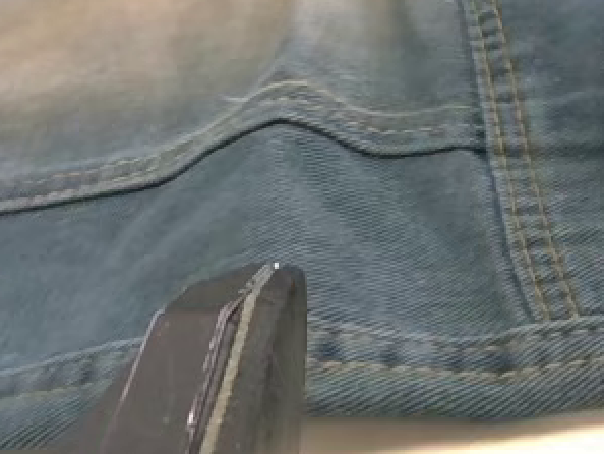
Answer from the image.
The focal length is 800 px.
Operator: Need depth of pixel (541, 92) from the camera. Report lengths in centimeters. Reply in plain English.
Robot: The estimated depth of pixel (541, 92) from the camera is 19.7 cm.
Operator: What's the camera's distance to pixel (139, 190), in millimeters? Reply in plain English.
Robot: The distance between the lens and pixel (139, 190) is 231 mm.
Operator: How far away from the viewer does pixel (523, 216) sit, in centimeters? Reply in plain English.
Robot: In camera coordinates, pixel (523, 216) has a depth of 17.9 cm.
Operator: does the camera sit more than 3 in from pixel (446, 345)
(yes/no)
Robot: Yes.
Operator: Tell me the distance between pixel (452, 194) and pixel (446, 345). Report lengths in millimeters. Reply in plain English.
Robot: A string stretched from pixel (452, 194) to pixel (446, 345) would measure 42 mm.
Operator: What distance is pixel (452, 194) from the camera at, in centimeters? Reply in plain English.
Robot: The distance from the camera to pixel (452, 194) is 19.1 cm.
